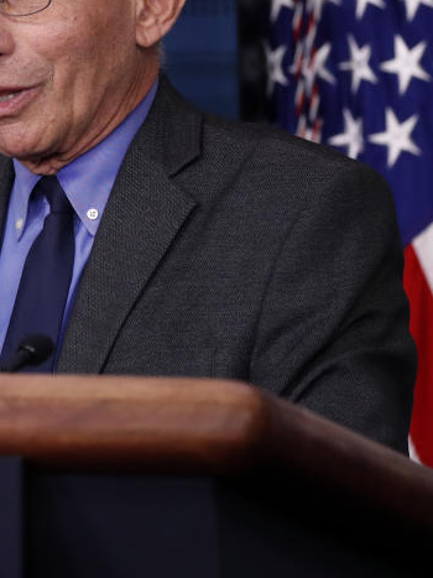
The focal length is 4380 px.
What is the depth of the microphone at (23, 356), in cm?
303.5
